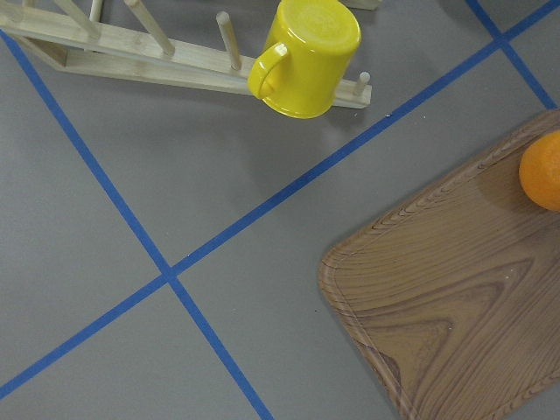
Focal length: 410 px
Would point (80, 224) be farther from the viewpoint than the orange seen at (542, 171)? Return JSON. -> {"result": true}
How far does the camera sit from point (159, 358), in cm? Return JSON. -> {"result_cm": 39.4}
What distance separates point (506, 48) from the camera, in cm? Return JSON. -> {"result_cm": 40.2}
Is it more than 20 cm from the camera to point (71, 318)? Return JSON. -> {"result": true}
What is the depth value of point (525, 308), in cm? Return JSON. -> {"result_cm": 38.1}
